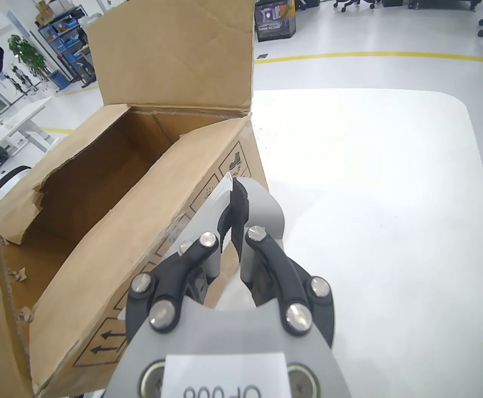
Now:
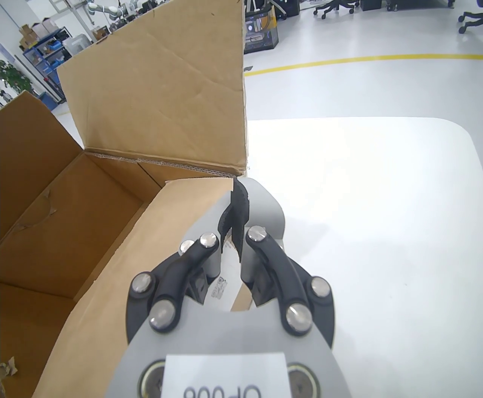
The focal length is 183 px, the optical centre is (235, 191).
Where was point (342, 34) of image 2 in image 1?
[361, 27]
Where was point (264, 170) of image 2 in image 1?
[277, 131]
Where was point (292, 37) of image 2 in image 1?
[310, 27]
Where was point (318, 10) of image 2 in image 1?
[338, 3]
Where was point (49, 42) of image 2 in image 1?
[65, 20]
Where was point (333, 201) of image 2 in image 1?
[338, 154]
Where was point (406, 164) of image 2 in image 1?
[409, 127]
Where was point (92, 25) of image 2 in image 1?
[109, 4]
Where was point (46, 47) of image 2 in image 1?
[62, 25]
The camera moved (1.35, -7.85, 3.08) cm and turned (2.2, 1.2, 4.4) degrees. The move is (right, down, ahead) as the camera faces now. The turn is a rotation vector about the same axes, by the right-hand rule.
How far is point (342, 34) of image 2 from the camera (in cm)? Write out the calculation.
Same point in image 1: (361, 27)
Lens distortion: too large to triangulate
Estimated depth ≈ 194.2 cm
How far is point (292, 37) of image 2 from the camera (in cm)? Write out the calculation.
Same point in image 1: (310, 27)
Lens distortion: too large to triangulate
Estimated depth ≈ 228.2 cm
